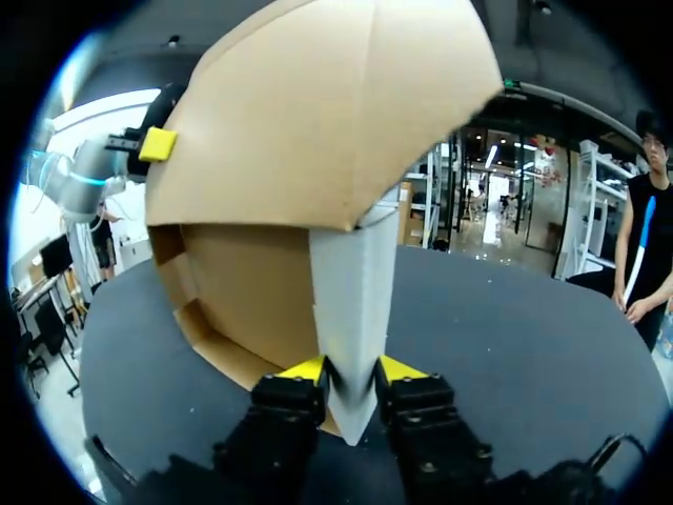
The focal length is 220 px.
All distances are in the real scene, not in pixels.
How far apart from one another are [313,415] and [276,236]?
89 millimetres

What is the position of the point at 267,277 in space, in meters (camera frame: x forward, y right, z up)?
(0.127, -0.051, -0.004)

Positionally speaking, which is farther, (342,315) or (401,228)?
(401,228)

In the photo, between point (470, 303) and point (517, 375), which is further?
point (470, 303)

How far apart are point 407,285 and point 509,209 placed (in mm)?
5088

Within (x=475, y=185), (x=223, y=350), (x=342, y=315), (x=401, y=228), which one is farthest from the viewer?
(x=475, y=185)

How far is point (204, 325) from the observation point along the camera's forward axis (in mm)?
199

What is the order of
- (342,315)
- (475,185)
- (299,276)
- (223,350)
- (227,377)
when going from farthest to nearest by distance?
(475,185)
(223,350)
(227,377)
(299,276)
(342,315)

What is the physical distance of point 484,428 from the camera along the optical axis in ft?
0.360

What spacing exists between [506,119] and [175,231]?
4.521 meters

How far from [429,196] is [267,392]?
2592mm

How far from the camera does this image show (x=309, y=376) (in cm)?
7.8

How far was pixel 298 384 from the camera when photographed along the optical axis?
0.070m

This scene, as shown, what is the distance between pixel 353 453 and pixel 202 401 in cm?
12.9

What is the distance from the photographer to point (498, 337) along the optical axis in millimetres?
208

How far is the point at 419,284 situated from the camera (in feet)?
1.137

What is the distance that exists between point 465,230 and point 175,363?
4.799 m

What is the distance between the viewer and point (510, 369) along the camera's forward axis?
160mm

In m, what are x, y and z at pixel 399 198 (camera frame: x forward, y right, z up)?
(2.359, 0.532, 0.810)

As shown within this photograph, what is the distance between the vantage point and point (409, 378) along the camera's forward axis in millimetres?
78

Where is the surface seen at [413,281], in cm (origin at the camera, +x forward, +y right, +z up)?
(35.6, 10.3, -1.9)

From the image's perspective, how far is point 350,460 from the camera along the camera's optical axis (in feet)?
0.334
